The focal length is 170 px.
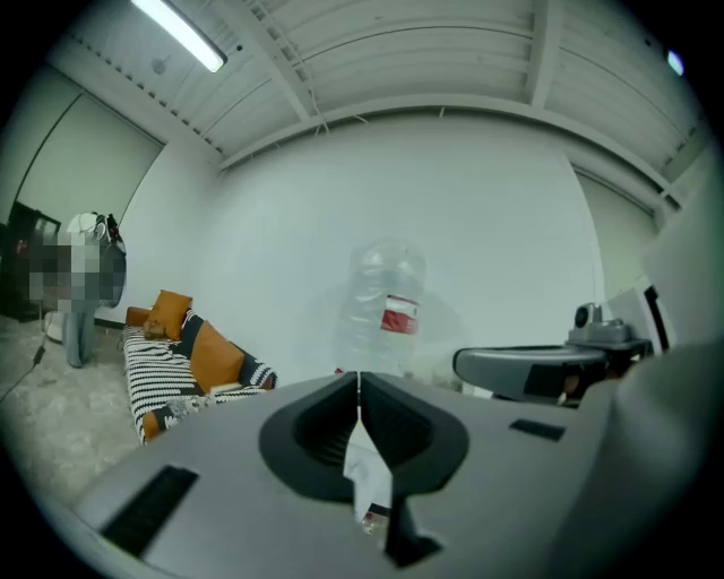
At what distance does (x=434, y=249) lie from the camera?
2.436 feet

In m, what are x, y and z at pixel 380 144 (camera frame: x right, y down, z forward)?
(0.137, -1.075, 1.021)

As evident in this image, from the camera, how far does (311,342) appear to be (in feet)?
2.79

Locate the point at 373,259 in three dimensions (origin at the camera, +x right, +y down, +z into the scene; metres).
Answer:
(0.036, -0.094, 0.512)

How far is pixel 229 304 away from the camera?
115.1 centimetres

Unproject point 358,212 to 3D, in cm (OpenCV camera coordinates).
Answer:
(-2.3, -45.3, 93.1)

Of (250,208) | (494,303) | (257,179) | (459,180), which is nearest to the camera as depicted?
(494,303)

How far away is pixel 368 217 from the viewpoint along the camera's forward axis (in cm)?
89.9

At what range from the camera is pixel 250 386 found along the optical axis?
775mm

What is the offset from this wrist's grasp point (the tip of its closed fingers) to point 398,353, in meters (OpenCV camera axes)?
(0.099, 0.131, 0.365)

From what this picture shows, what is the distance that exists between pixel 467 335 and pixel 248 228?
1725 millimetres

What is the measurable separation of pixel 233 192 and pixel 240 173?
397 mm

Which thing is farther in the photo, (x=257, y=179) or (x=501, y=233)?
(x=257, y=179)

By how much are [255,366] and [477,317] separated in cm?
118.4

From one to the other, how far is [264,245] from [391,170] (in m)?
1.03

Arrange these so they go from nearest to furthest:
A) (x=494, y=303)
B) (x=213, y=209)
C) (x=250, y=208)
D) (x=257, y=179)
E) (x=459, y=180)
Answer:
1. (x=494, y=303)
2. (x=459, y=180)
3. (x=250, y=208)
4. (x=257, y=179)
5. (x=213, y=209)

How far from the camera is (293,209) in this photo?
3.694 feet

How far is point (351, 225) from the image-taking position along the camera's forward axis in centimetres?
92.5

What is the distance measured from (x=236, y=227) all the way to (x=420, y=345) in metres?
1.79

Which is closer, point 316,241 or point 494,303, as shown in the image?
point 494,303

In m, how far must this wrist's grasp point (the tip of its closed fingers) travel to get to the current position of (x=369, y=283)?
0.40

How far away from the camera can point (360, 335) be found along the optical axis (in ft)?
1.56

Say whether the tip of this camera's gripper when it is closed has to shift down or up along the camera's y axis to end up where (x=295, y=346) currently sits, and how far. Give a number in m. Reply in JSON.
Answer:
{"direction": "down", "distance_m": 0.254}

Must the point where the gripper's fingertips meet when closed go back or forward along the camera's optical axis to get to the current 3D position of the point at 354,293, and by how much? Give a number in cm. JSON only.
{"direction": "forward", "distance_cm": 40.7}

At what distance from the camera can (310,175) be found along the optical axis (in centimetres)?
117.0

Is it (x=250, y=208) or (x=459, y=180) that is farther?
(x=250, y=208)

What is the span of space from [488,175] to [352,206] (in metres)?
0.81
